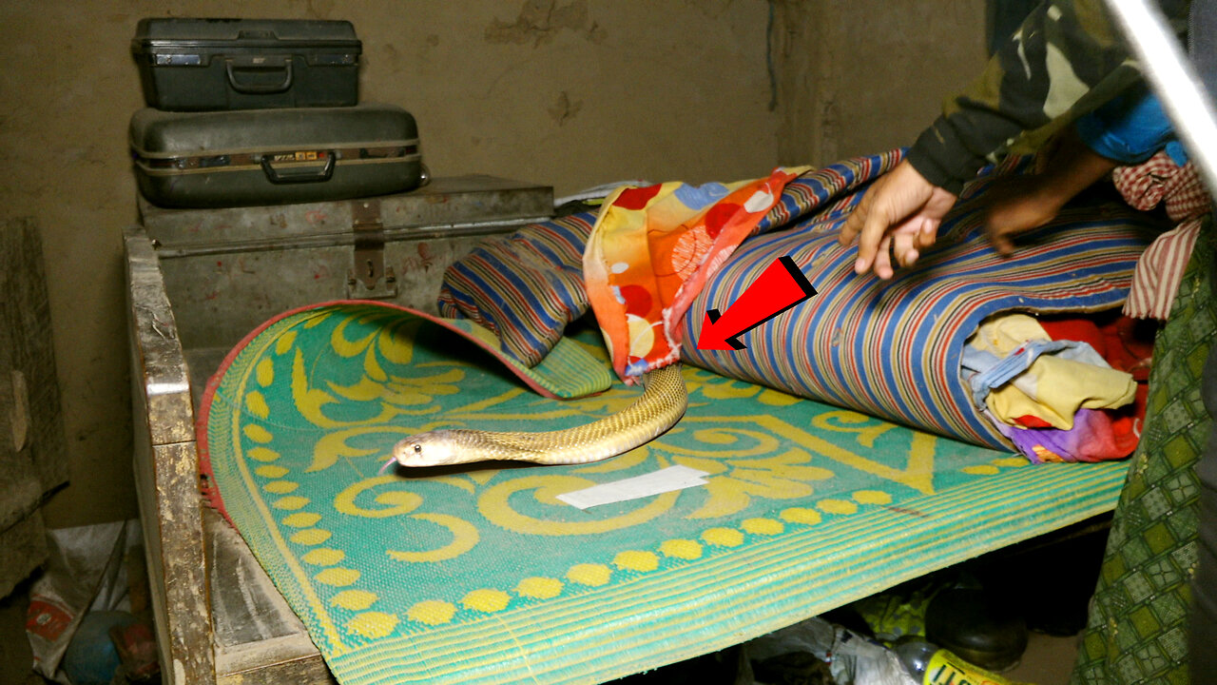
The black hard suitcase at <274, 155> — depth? Around 209.1 centimetres.
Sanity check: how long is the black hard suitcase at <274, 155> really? Around 48.0 centimetres.
